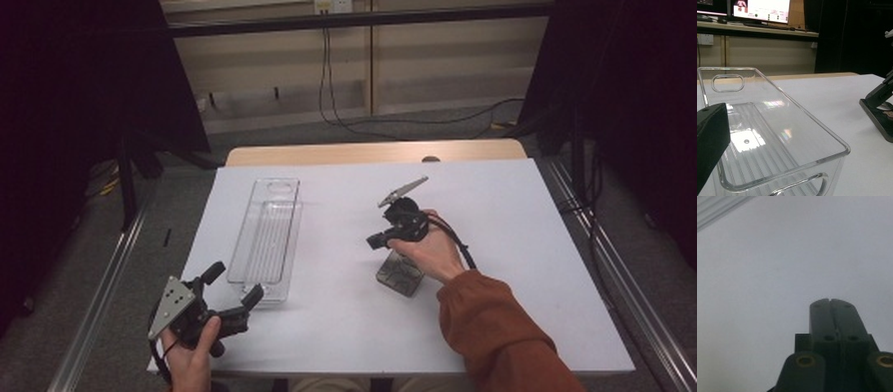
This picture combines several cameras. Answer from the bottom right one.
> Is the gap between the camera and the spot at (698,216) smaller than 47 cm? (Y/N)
Y
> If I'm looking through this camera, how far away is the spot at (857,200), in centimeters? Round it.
That's 20 cm.
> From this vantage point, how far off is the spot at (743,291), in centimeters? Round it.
About 19 cm.
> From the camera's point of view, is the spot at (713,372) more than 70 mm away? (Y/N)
Y
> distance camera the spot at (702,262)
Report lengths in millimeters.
Looks like 211 mm.
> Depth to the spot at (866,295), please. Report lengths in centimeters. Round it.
About 16 cm from the camera.
